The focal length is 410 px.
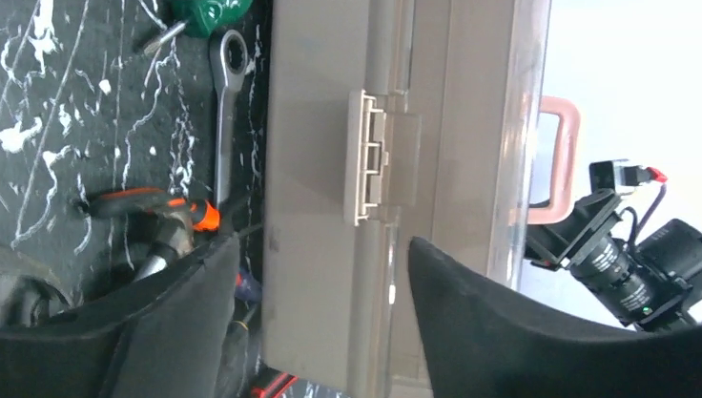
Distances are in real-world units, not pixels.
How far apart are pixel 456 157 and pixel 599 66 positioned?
57.5cm

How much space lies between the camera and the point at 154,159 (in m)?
0.250

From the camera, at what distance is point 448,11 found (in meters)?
0.307

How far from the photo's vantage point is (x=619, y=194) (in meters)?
0.456

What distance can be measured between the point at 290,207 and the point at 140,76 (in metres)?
0.156

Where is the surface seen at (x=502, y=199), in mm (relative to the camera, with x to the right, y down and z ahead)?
(114, 1, 319)

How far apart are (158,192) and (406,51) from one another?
0.201 meters

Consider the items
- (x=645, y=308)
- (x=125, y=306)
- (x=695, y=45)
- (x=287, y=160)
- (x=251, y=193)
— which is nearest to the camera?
(x=125, y=306)

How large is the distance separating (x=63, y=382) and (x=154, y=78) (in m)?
0.230

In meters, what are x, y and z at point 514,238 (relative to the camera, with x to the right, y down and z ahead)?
(0.125, 0.030, 0.324)

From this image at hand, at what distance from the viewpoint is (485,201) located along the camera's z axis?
0.320 meters

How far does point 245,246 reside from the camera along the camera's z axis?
0.365 m

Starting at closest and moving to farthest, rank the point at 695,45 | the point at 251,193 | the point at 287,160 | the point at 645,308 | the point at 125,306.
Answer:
the point at 125,306, the point at 287,160, the point at 251,193, the point at 645,308, the point at 695,45

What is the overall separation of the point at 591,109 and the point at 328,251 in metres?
0.623

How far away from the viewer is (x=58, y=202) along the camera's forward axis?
192mm

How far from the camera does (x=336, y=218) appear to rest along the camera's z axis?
33.0 centimetres

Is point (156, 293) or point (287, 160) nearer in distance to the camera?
point (156, 293)

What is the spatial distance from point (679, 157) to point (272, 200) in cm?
70.9

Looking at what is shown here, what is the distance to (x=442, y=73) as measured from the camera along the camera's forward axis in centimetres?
31.1

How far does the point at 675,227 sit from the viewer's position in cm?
46.9

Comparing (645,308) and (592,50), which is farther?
(592,50)

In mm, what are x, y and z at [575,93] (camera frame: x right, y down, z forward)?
(395, -187, 742)

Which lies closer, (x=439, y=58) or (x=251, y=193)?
(x=439, y=58)
